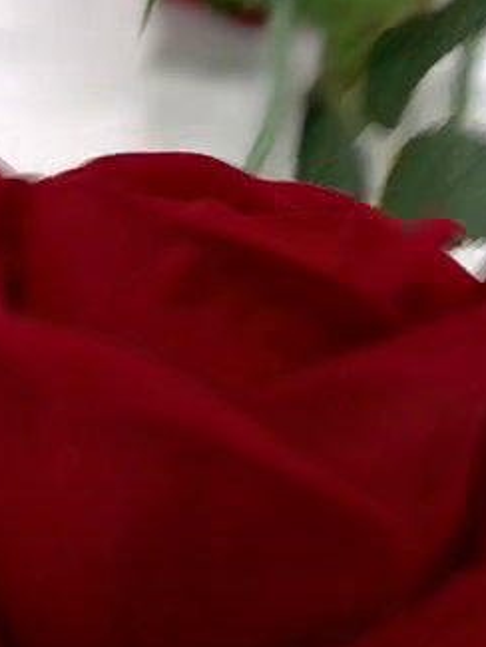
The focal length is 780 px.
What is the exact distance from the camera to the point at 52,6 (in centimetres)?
23.6

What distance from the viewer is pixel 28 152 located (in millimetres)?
228

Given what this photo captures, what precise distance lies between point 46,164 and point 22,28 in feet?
0.131

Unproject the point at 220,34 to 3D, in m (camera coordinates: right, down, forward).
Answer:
(-0.008, -0.090, 0.255)

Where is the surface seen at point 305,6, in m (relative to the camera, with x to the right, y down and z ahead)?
(0.017, -0.090, 0.237)

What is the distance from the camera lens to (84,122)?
0.771ft

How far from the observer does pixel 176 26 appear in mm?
250

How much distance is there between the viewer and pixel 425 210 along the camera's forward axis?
0.681 ft

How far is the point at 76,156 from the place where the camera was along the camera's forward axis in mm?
233

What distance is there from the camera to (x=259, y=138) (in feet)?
0.819

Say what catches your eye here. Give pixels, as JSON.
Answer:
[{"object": "bloom", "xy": [202, 510]}]

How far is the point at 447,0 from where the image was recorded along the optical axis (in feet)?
0.741
